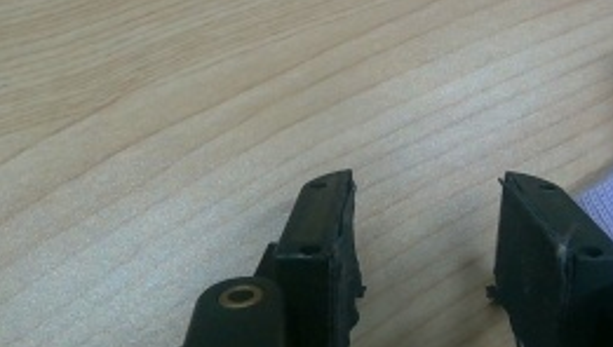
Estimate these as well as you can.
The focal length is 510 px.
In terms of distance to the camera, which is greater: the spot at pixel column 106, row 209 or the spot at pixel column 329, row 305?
the spot at pixel column 106, row 209
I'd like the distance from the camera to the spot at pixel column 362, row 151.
Estimated at 12.3 centimeters.
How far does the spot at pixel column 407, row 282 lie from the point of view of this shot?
The depth is 10.7 centimeters.
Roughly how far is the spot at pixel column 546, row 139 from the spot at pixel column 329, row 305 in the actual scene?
Estimated: 7.9 centimeters.
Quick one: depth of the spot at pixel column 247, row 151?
It's about 12.5 centimeters away.
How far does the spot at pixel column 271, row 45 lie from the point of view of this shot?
Roughly 13.9 centimeters from the viewpoint.
